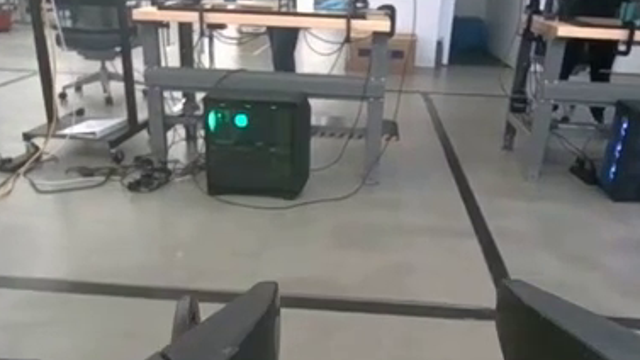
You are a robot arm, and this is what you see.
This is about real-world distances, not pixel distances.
**Question:** How far is point [576, 296] away from point [14, 53]? Round it.
**Answer:** Best guess: 5.7 m.

**Question:** Tell me which of point [425, 162] and point [549, 264] sits nearer to the lens.
**Answer:** Point [549, 264] is nearer the lens.

**Question:** Looking at this photo, would you say point [14, 53] is nearer to the camera than point [503, 187]? Return a boolean.
**Answer:** False

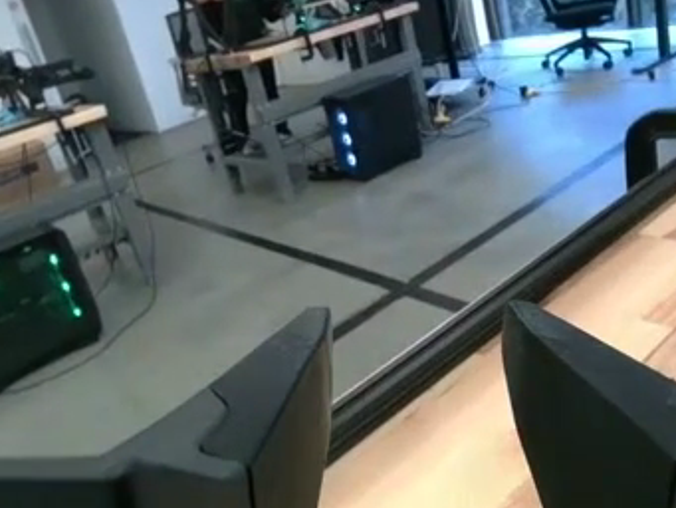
**Question:** How far is point [137, 251] away from point [106, 364]? Round it.
**Answer:** Best guess: 0.8 m.

**Question:** Tell me which of point [371, 203] and point [562, 397] sits nearer to the lens.
**Answer:** Point [562, 397] is nearer the lens.

**Question:** Looking at this photo, would you say point [137, 251] is nearer to the camera than point [106, 364]? Return a boolean.
**Answer:** False

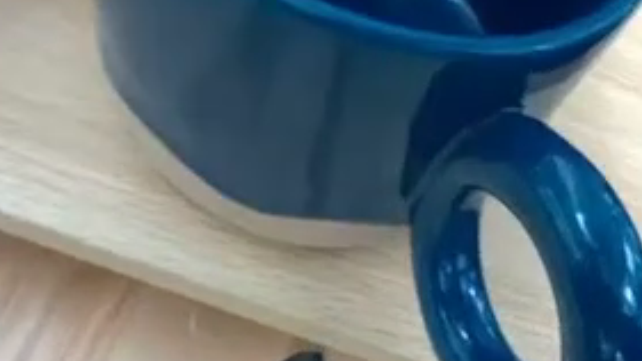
**Question:** Tell me which of point [350, 37] and point [138, 158] sits nearer to the lens.
**Answer:** Point [350, 37] is nearer the lens.

**Question:** Looking at this photo, would you say point [556, 124] is nearer to the camera than point [195, 65]? Return a boolean.
**Answer:** False

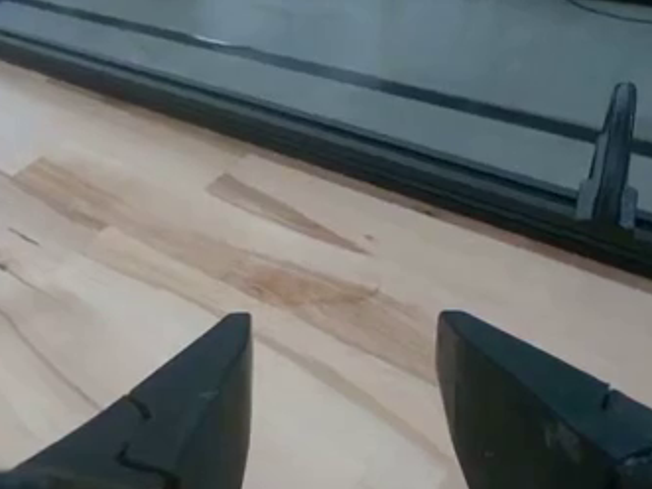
**Question:** Tell me which of point [306, 137] and point [456, 30] sits nearer to the lens.
**Answer:** Point [306, 137] is nearer the lens.

**Question:** Looking at this photo, would you say point [26, 10] is nearer to the camera than point [582, 123]? Return a boolean.
**Answer:** False

